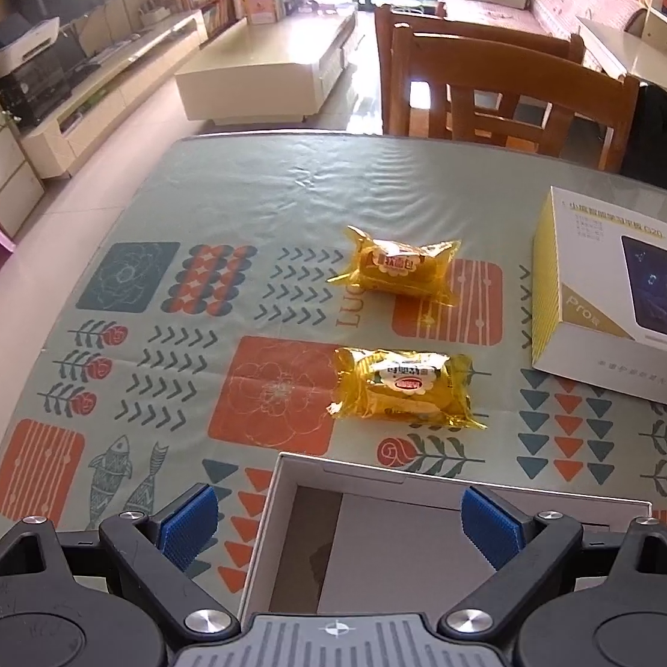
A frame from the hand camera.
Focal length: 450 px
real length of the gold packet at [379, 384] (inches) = 3.9
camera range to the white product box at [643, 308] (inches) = 12.0
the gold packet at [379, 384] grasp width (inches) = 2.1
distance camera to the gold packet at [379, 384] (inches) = 12.6
